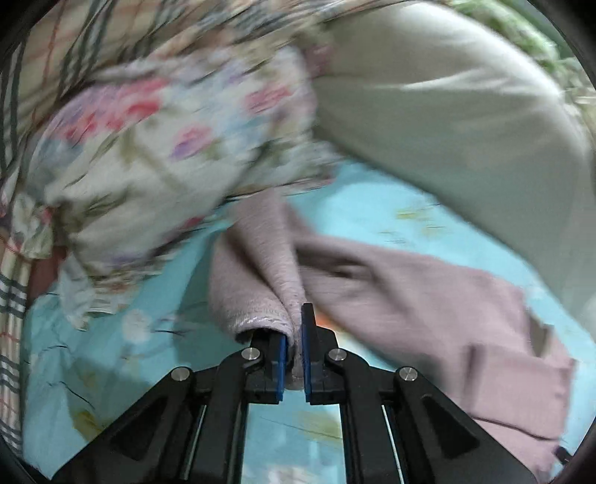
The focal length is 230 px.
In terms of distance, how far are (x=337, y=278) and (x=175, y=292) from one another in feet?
0.494

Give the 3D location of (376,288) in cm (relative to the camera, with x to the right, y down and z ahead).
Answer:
(7.4, 3.5, 19.4)

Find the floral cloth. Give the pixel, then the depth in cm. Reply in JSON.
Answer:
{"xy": [149, 149], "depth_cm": 13.5}

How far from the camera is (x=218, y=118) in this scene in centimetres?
17.3

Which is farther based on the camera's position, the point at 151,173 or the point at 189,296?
the point at 189,296

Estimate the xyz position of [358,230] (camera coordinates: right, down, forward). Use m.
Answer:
(0.080, -0.024, 0.274)

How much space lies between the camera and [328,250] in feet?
0.660

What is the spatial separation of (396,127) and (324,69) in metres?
0.146

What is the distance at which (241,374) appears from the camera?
6.6cm

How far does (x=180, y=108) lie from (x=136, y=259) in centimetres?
13.6

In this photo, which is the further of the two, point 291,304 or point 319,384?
point 291,304

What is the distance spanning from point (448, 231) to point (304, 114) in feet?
0.882

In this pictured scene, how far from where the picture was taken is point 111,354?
0.134 m

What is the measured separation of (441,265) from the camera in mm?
239

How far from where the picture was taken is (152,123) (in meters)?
0.130

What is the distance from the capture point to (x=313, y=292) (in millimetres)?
203

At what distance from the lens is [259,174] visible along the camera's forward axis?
24.5 cm

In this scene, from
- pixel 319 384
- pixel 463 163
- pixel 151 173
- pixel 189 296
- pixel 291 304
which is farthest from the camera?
pixel 463 163
